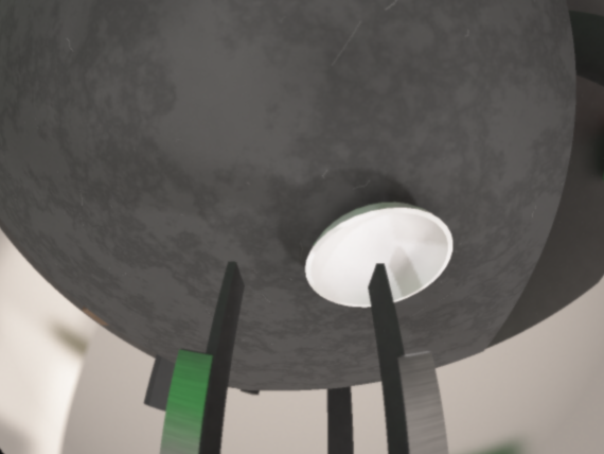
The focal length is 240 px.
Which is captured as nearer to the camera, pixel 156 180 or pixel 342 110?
pixel 342 110

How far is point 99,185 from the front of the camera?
0.439 ft

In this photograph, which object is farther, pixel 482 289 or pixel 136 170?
pixel 482 289

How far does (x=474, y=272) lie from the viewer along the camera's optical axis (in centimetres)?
18.6

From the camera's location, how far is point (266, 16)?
7.4 centimetres

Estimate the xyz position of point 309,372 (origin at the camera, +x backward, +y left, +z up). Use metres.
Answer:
(-0.408, -0.014, -0.286)

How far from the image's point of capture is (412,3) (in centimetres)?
6.4

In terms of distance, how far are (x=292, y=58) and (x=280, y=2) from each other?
28 millimetres

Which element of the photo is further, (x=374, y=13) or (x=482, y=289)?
(x=482, y=289)

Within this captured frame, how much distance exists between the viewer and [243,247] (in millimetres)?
169

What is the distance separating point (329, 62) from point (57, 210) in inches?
10.96

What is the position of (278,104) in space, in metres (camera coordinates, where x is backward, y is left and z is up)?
(-0.102, 0.012, 0.058)

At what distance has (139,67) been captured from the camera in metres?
0.084

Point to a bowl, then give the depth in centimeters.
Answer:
(378,242), 15.5 centimeters

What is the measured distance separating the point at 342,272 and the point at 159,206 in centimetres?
13.9

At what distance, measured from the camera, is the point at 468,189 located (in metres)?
0.127

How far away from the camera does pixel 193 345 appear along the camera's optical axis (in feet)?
1.117

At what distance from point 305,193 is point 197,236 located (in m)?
0.087
